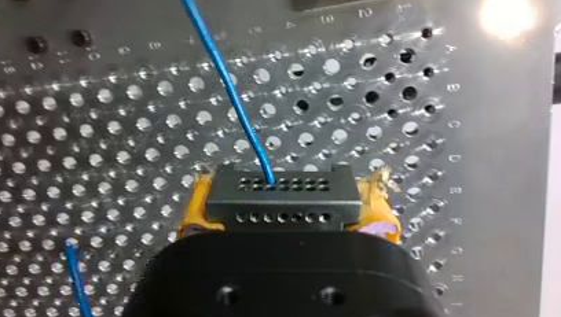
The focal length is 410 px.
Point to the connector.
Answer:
(279, 195)

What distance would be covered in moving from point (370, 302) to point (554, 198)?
10.55 inches

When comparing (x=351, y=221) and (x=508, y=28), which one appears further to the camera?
(x=508, y=28)

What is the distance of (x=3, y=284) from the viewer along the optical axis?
327 mm

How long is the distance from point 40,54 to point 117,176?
88mm

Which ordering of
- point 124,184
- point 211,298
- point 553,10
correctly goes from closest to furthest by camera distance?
1. point 211,298
2. point 553,10
3. point 124,184

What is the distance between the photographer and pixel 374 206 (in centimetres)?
11.6

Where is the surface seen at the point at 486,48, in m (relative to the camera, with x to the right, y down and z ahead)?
(0.115, -0.062, 0.235)

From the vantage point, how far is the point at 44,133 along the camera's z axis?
27.7 cm

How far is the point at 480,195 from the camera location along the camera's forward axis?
10.36 inches

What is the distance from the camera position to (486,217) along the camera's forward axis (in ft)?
0.88

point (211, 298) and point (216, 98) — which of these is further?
point (216, 98)

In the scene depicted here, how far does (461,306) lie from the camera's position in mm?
293

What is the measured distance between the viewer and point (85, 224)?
295 mm

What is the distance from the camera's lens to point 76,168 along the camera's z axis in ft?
0.92

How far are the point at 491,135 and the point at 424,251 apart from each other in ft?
0.29

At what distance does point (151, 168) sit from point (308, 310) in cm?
22.4

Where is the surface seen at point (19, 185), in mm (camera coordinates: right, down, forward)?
(-183, 19, 294)

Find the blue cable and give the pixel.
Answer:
[228,85]
